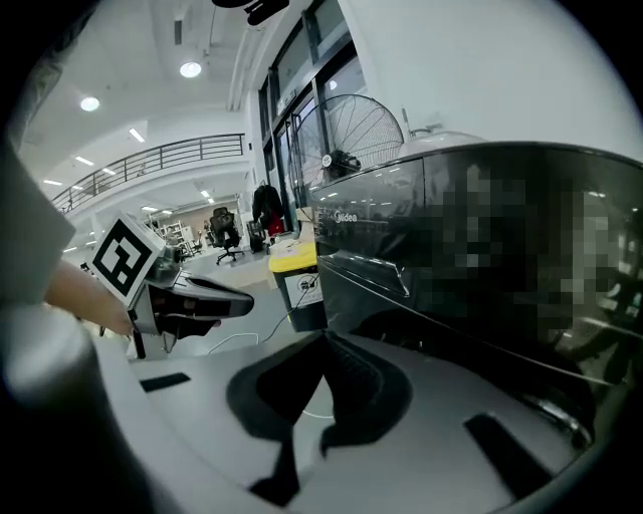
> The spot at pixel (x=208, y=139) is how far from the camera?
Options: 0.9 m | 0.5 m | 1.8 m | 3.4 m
3.4 m
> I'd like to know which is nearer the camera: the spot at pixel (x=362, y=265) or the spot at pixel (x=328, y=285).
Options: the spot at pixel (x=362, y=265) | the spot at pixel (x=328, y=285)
the spot at pixel (x=362, y=265)
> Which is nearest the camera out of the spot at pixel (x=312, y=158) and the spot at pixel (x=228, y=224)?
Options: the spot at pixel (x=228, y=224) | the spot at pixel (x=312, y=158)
the spot at pixel (x=312, y=158)
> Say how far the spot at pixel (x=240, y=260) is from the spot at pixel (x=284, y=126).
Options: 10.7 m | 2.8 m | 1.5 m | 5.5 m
2.8 m
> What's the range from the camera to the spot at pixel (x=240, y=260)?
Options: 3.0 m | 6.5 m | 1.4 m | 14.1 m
3.0 m
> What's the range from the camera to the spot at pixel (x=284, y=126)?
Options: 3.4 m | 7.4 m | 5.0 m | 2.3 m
2.3 m
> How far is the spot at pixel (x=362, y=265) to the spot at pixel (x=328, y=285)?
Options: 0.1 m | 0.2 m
0.1 m
